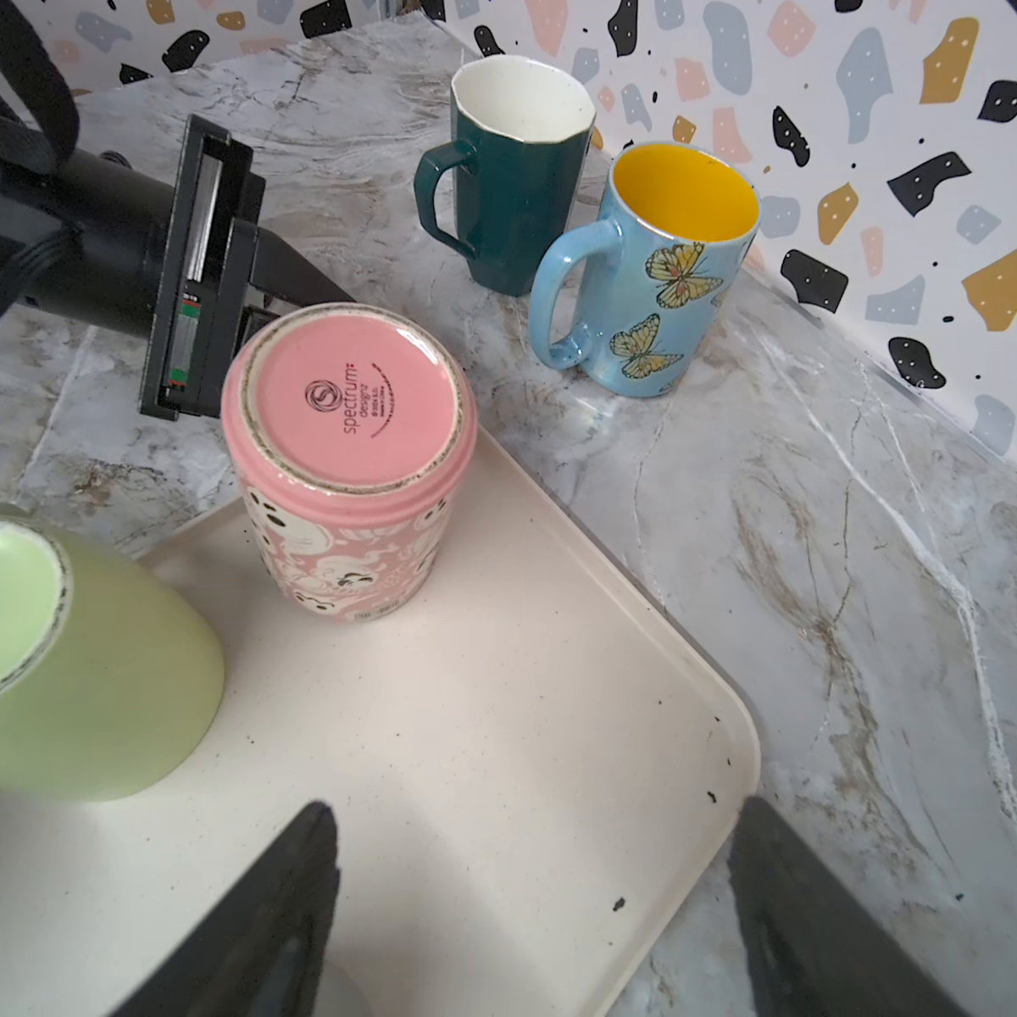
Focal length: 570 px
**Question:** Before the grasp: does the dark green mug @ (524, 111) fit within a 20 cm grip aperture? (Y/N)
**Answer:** Y.

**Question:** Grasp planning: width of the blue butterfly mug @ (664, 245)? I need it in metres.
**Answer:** A grasp on the blue butterfly mug @ (664, 245) requires a jaw opening of about 0.092 m.

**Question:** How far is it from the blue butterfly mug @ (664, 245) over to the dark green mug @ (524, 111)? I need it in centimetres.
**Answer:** Measured point to point, the blue butterfly mug @ (664, 245) and the dark green mug @ (524, 111) are 15.5 cm apart.

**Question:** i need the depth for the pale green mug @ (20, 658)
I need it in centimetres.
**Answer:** The estimated depth of the pale green mug @ (20, 658) from the camera is 16.1 cm.

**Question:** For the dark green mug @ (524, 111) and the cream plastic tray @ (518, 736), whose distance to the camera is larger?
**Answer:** Out of the dark green mug @ (524, 111) and the cream plastic tray @ (518, 736), the one further from the camera is the dark green mug.

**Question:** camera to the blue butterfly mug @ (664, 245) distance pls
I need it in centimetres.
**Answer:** From the viewpoint of this photo, the blue butterfly mug @ (664, 245) is 28.5 cm away.

